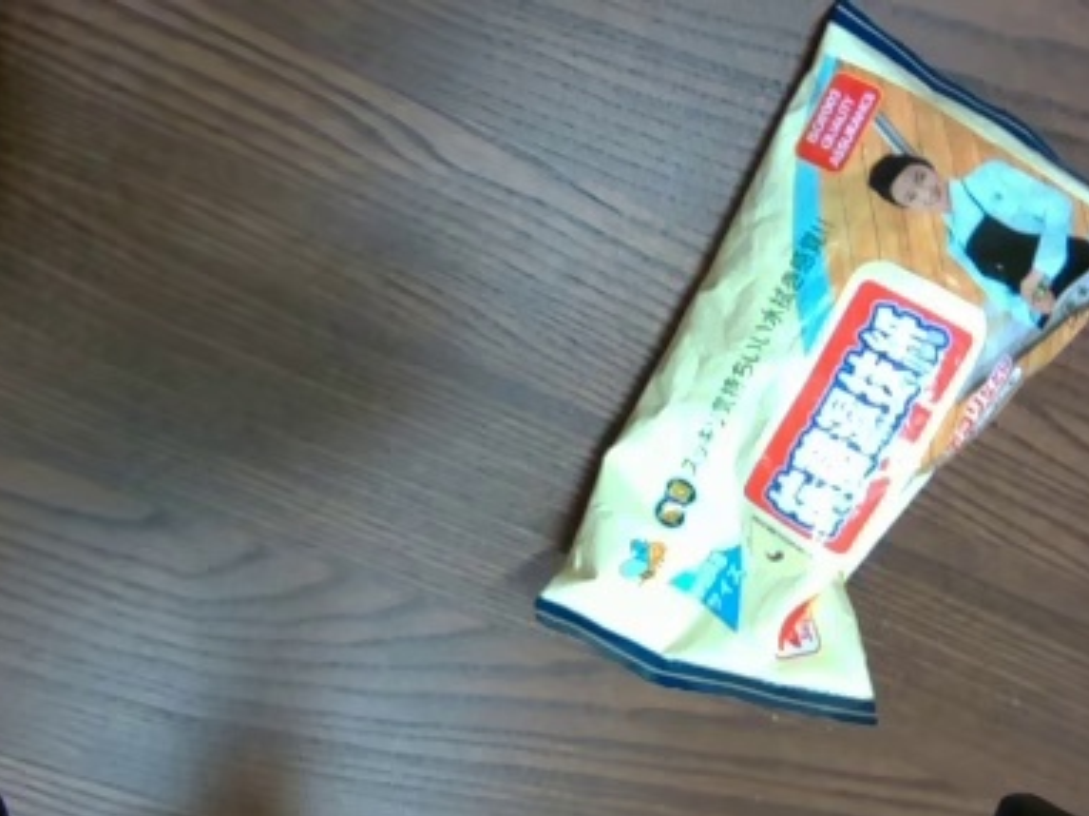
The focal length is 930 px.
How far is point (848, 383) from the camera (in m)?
0.31
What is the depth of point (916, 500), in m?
0.37
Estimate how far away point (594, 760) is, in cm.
39.1
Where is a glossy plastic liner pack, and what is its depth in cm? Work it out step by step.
Location: (922, 258)
Edges: (691, 688), (1004, 115)
Size in pixels = √((1004 − 691)² + (688 − 115)²) = 653 px
Real size ≈ 22.7 cm
Depth = focal length × real size ÷ size in pixels = 930 × 22.7 ÷ 653 = 32.3 cm
